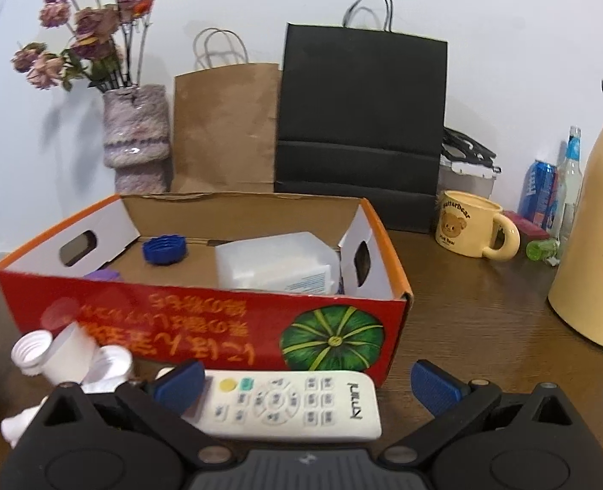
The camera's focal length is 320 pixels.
Query: Which is the closer of the two, the surface at 310,440 or the surface at 139,389? Answer in a sentence.
Result: Of the surface at 310,440 and the surface at 139,389, the shallower in depth is the surface at 139,389.
Query: The surface at 519,227 is how far from the surface at 310,440? (in inches) Answer in a sentence.
Result: Measured in 3D, the distance from the surface at 310,440 to the surface at 519,227 is 20.7 in.
Query: Say the depth of the surface at 518,139. (in inches) Answer in a sentence.
Result: The estimated depth of the surface at 518,139 from the camera is 20.2 in.
